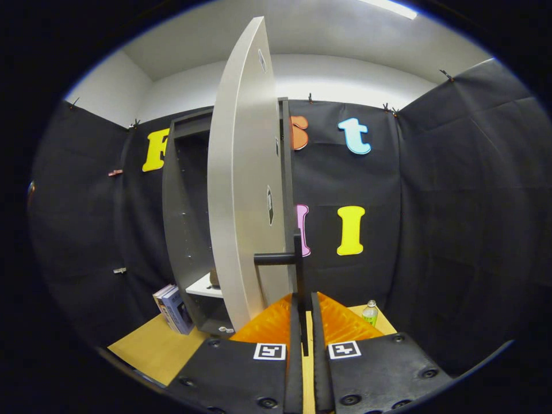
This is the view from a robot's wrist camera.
- Estimate the real-world distance between point <364, 188> and point <368, 238>.
- roughly 32.3 cm
- Give a pixel on the white shelf, and its distance along the optical axis in centimetres.
- <202, 289>, 50.8 cm
- How far into the scene is point <311, 113>, counting from the camera?
- roughly 94.4 cm
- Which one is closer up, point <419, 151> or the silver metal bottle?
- no silver metal bottle in this image
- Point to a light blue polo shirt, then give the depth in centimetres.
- can't see any light blue polo shirt
- Can you see a small green bottle?
- yes
